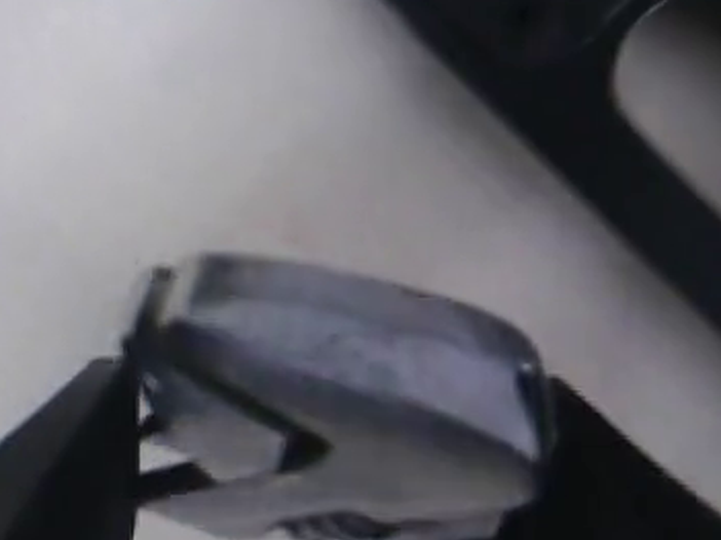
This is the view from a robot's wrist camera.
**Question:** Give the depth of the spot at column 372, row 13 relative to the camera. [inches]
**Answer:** 7.5 inches

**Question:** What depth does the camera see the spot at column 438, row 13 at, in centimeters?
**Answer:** 16.2 centimeters

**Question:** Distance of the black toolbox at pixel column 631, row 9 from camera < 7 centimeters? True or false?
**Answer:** false

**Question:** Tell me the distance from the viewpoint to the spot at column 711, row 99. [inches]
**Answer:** 7.9 inches

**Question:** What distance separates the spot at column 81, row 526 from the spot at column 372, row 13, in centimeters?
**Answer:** 12.3 centimeters

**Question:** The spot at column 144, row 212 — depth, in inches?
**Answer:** 7.8 inches

